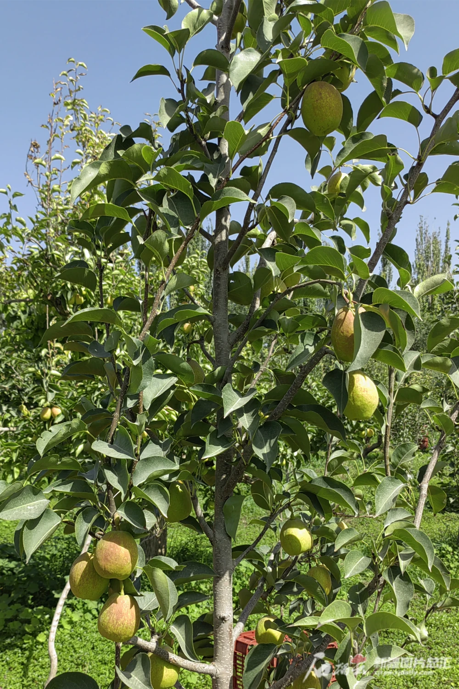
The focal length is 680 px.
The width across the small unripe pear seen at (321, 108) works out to 63 mm.
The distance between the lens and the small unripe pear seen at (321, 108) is 1039 mm.
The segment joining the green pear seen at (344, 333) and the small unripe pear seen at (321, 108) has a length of 350 mm.
